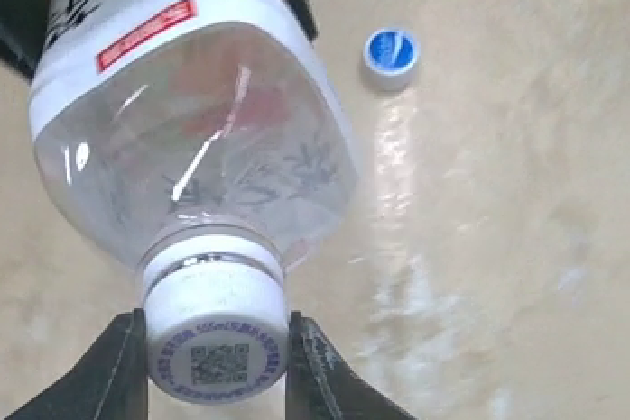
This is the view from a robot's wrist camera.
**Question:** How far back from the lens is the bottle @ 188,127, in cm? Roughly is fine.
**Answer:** 16cm.

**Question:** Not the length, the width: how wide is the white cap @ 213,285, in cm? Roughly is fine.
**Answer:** 3cm.

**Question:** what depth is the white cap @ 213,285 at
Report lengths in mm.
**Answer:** 137mm.

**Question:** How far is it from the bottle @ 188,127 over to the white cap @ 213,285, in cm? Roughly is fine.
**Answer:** 4cm.

